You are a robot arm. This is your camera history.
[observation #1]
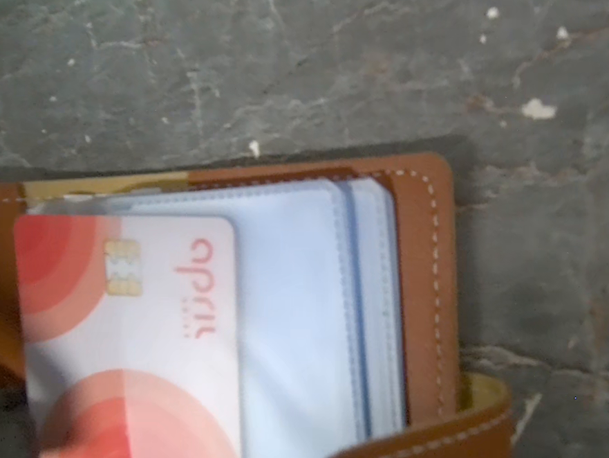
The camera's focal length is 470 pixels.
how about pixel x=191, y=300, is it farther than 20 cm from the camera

no

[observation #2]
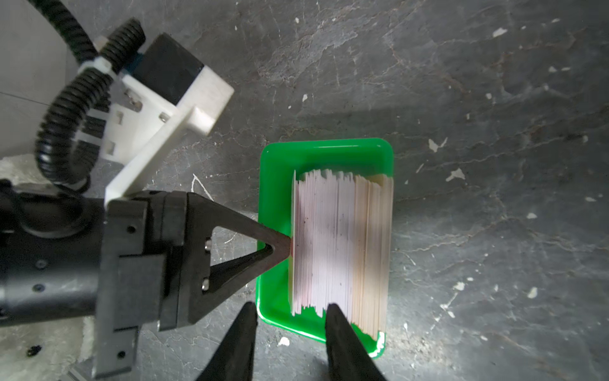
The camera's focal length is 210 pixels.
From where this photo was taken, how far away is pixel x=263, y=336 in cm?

~21.5 cm

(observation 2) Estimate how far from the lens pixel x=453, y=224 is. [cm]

~15.1 cm

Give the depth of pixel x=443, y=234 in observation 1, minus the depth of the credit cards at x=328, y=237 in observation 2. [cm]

-5.1 cm

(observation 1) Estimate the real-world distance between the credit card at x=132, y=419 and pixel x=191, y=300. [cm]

~3.0 cm

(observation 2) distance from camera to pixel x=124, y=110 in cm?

~11.8 cm

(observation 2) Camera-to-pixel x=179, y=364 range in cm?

~26.7 cm

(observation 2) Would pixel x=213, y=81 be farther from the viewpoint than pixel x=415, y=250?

no

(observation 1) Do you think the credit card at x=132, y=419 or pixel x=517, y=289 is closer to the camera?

pixel x=517, y=289

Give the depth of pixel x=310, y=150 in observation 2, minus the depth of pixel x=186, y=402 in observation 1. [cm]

5.1 cm

